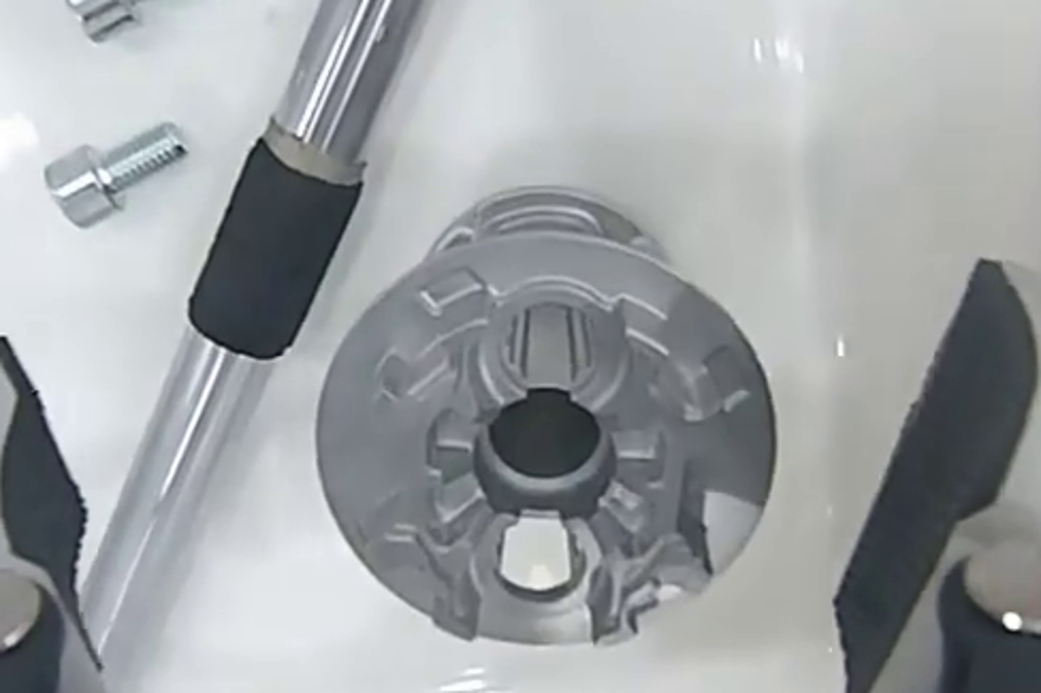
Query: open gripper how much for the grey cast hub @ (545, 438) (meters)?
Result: about 0.049 m
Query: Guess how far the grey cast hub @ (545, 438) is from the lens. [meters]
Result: about 0.115 m
